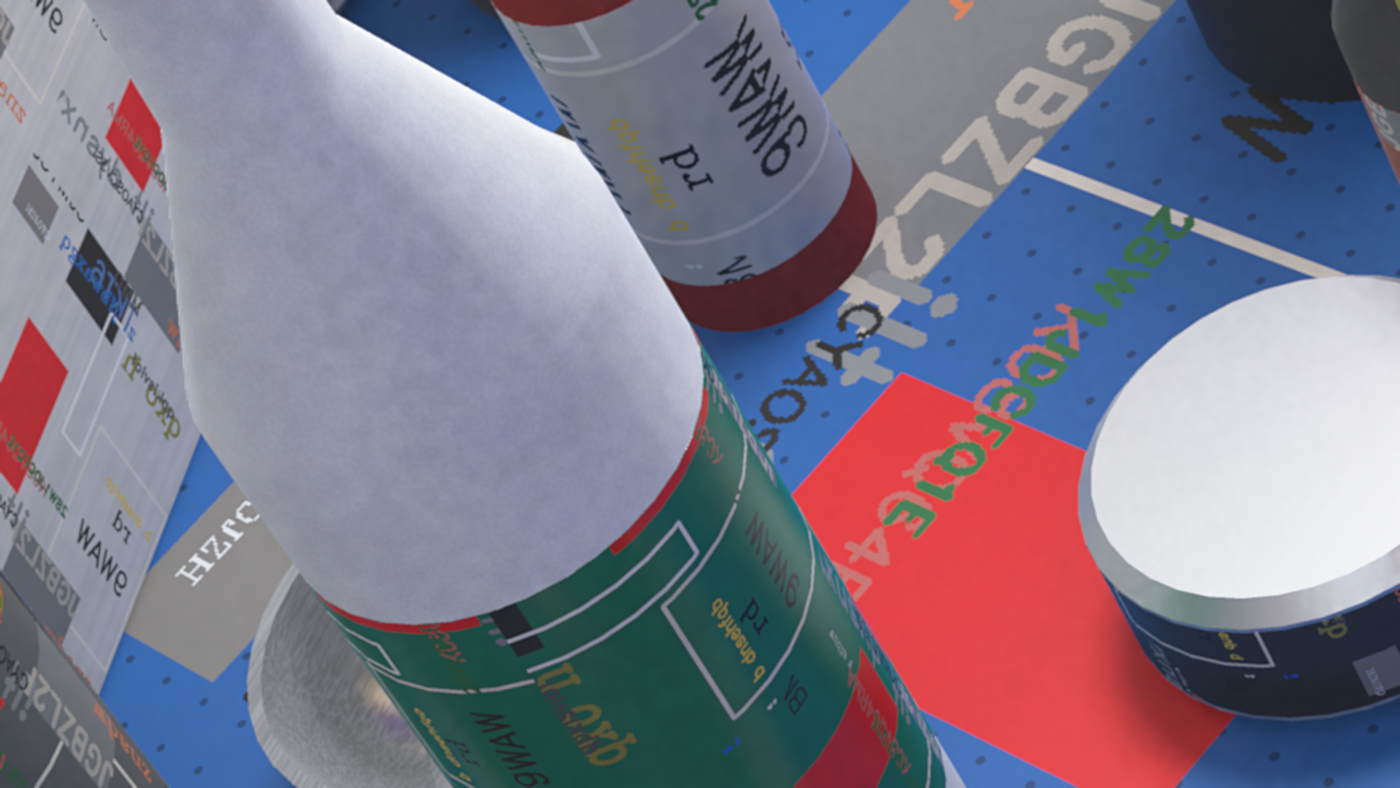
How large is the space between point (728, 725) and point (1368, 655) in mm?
134

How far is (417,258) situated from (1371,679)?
225 millimetres

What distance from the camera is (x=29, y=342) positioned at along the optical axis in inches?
40.26

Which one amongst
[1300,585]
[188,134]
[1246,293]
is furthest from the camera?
[1246,293]

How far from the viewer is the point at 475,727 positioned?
803mm

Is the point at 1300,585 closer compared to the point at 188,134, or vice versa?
the point at 188,134

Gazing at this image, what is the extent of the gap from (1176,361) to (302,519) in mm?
215

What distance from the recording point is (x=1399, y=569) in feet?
2.846

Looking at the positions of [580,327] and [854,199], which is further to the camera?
[854,199]

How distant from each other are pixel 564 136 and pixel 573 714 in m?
0.321

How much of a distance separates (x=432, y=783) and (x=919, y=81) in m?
0.199

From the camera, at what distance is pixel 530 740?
801 mm

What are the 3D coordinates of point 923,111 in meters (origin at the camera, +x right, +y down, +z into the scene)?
(0.048, -0.061, 1.054)

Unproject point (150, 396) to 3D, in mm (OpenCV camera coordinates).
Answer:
(-119, 1, 1062)

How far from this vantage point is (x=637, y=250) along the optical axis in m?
0.782

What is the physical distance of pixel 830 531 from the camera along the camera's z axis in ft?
3.213

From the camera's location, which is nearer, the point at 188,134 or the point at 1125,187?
the point at 188,134

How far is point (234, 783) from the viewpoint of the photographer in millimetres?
1000

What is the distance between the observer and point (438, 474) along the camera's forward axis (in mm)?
757

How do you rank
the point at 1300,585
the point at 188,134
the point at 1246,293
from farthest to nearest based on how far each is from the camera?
1. the point at 1246,293
2. the point at 1300,585
3. the point at 188,134

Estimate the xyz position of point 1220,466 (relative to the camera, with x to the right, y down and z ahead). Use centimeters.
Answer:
(9.6, 1.3, 89.8)

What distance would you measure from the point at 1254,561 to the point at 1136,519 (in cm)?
2.8

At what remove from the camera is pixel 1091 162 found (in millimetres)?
1021
